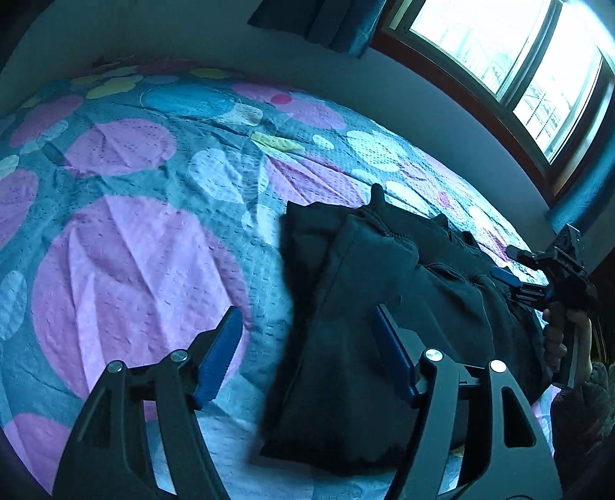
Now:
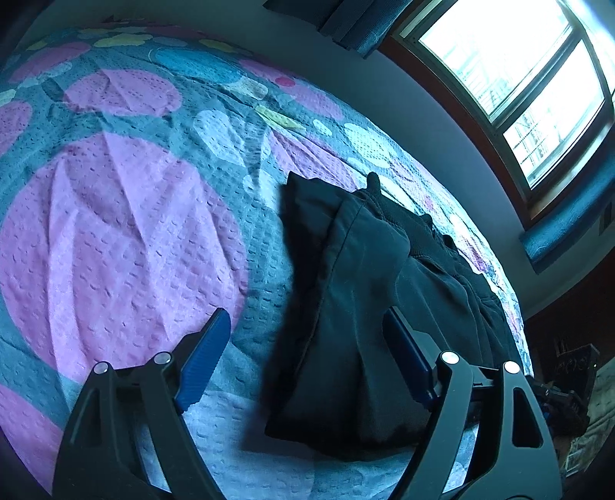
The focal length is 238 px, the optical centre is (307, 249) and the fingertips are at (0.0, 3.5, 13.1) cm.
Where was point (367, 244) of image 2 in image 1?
[364, 271]
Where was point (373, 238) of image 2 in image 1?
[373, 259]
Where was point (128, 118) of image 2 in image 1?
[126, 177]
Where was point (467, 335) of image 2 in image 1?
[482, 345]
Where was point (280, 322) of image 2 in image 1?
[281, 354]
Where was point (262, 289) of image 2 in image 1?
[264, 324]
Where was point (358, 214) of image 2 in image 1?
[356, 239]
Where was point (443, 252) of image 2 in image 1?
[461, 252]
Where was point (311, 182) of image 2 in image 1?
[310, 208]
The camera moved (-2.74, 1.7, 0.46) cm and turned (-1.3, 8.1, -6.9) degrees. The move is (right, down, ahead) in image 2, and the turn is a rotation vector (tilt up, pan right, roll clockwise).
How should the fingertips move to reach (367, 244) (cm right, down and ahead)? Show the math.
In image 1: (364, 271)
Lens distortion: small
Without the rotation = (364, 271) rotated by (1.3, -8.1, 6.9) degrees = (327, 270)
Shift in x = 327 - 367 = -40 px
Pixels from centre = 327 - 307 = 20 px
Depth = (focal length · move right - pixels from centre · move ahead) / shift = (238 · (-2.74) - 20 · 0.46) / (-40) = (-652.12 - 9.2) / (-40) = -661.32 / (-40) = 16.5 cm
Right of the camera = (x - centre x) · depth / focal length = (367 - 307) · 16.5 / 238 = 4.2 cm
Down from the camera = (y - centre y) · depth / focal length = (244 - 249) · 16.5 / 238 = -0.3 cm
From the fingertips = (right, down, depth) - fingertips = (4.2, -0.3, 16.5) - (0.0, 3.5, 13.1) = (4.2, -3.8, 3.4) cm
Between the fingers? no
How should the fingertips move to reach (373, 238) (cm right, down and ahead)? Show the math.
In image 1: (373, 259)
Lens distortion: small
Without the rotation = (373, 259) rotated by (1.3, -8.1, 6.9) degrees = (337, 259)
Shift in x = 337 - 373 = -36 px
Pixels from centre = 337 - 307 = 30 px
Depth = (focal length · move right - pixels from centre · move ahead) / shift = (238 · (-2.74) - 30 · 0.46) / (-36) = (-652.12 - 13.8) / (-36) = -665.92 / (-36) = 18.5 cm
Right of the camera ≈ 5.3 cm
Down from the camera ≈ -0.9 cm
From the fingertips = (right, down, depth) - fingertips = (5.3, -0.9, 18.5) - (0.0, 3.5, 13.1) = (5.3, -4.4, 5.4) cm
Between the fingers? no
